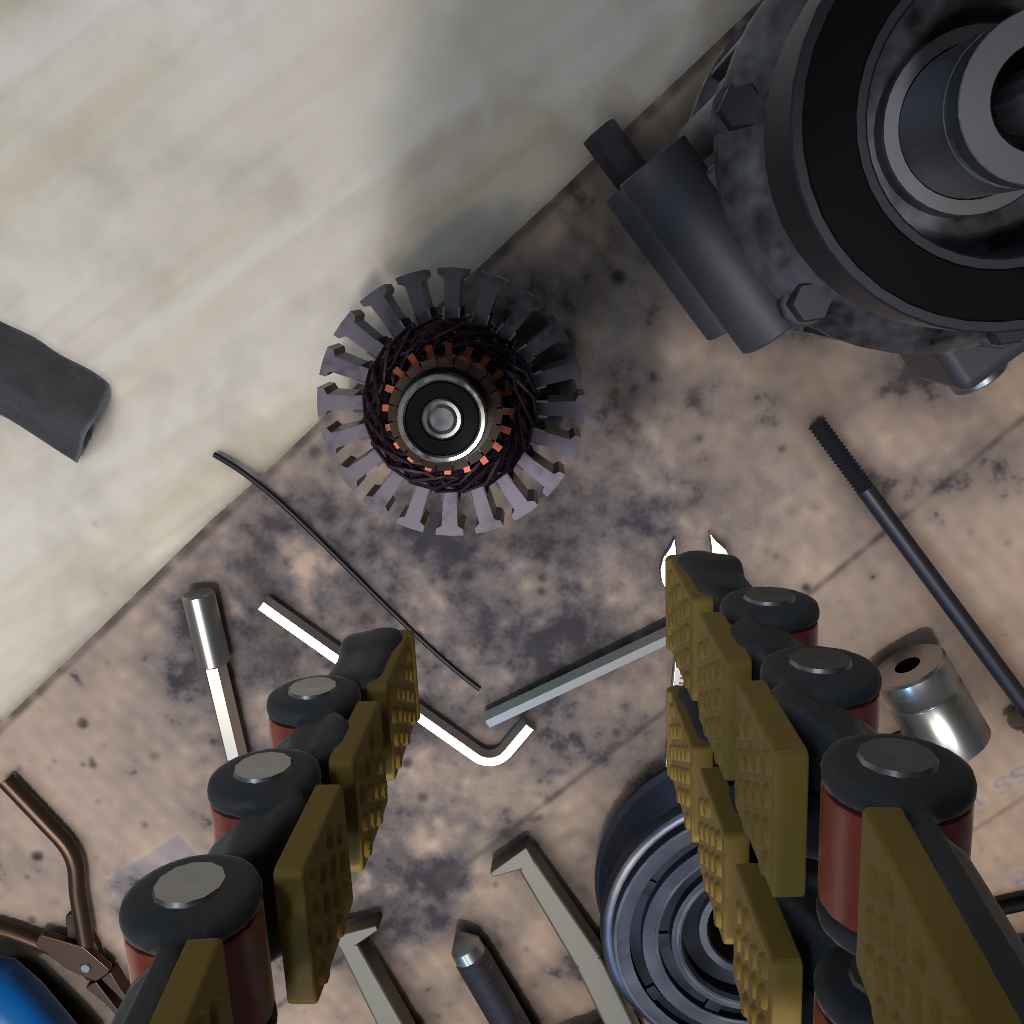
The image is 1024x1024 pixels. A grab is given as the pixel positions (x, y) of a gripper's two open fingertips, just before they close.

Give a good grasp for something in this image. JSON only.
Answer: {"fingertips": [[371, 268], [406, 530]]}

